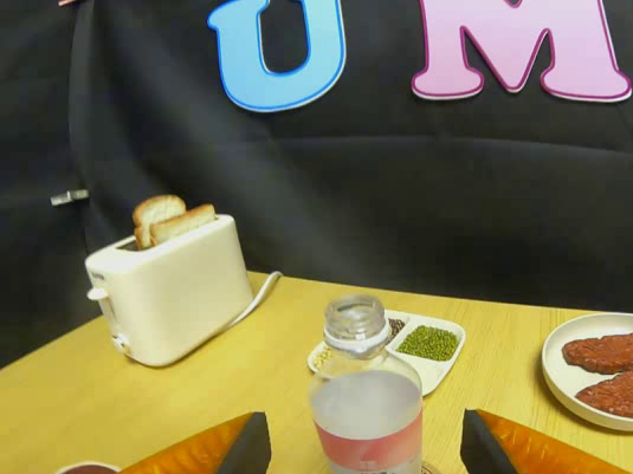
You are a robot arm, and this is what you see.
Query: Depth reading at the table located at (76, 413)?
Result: about 35.9 cm
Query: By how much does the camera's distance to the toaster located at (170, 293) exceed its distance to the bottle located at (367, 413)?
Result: about 29.1 cm
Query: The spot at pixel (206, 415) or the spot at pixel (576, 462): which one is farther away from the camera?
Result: the spot at pixel (206, 415)
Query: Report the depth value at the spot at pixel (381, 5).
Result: about 52.2 cm
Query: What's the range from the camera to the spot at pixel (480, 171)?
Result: about 53.6 cm
